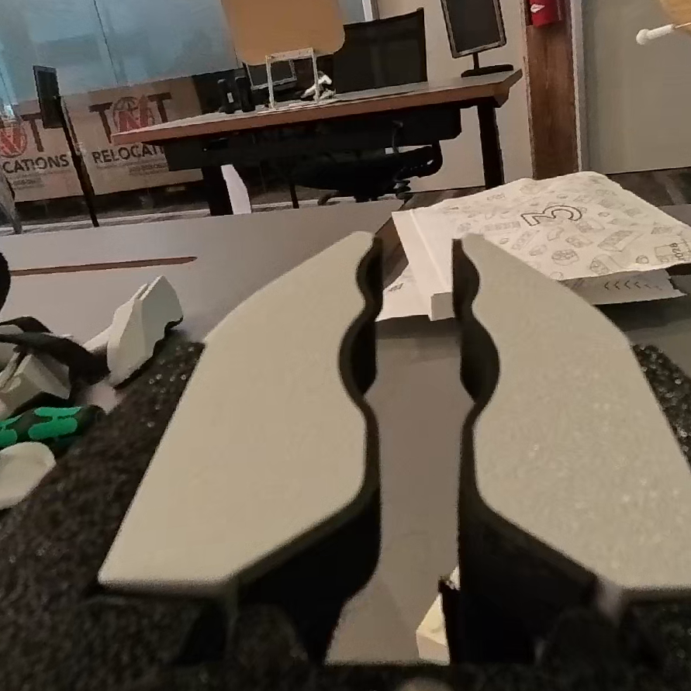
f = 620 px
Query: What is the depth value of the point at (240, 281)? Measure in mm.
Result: 469 millimeters.
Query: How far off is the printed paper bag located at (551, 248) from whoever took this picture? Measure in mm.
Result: 370 millimeters.
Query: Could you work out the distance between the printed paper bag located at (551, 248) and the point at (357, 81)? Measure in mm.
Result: 2545 millimeters.
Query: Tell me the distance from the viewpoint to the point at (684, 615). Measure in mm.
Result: 61 millimeters.
